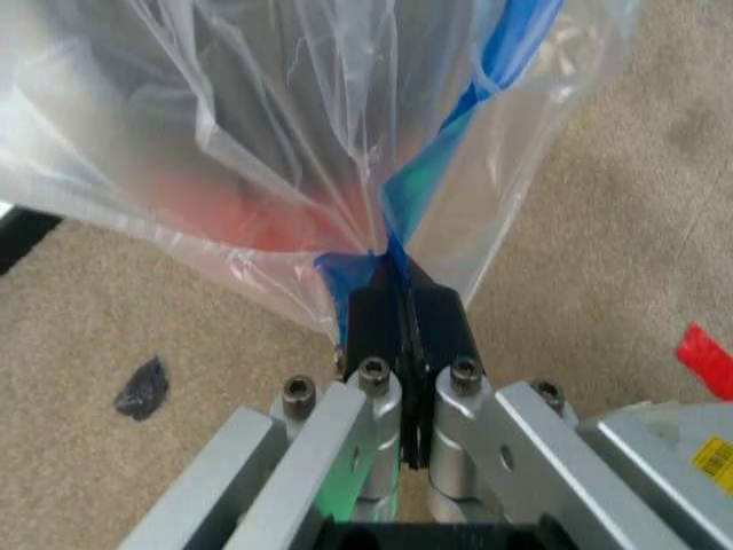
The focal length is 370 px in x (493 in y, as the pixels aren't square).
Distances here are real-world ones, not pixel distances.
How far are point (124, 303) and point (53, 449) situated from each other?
146 mm

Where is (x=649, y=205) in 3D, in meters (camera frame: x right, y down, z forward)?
(0.403, -0.075, 0.523)

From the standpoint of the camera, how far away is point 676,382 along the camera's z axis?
0.460 m

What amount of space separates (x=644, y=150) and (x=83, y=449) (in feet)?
2.657

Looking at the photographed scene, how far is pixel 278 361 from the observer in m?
0.458

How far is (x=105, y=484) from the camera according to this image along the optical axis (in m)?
0.428

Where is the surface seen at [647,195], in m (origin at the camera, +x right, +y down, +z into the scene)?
(0.403, -0.086, 0.527)

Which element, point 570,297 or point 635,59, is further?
point 635,59

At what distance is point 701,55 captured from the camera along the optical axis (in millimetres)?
597

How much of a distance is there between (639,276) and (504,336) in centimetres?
20.2

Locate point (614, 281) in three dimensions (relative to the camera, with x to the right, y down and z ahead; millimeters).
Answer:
(331, 5, 491)

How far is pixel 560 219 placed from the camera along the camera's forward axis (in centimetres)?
51.3

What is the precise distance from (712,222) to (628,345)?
7.98 inches

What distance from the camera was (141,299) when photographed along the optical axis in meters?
0.483

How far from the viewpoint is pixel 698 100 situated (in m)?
0.574

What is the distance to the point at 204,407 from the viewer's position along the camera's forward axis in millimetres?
448

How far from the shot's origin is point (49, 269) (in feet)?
1.596

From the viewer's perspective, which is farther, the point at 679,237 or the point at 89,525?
the point at 679,237

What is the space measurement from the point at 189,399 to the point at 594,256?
542 mm

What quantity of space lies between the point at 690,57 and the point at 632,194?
0.767ft
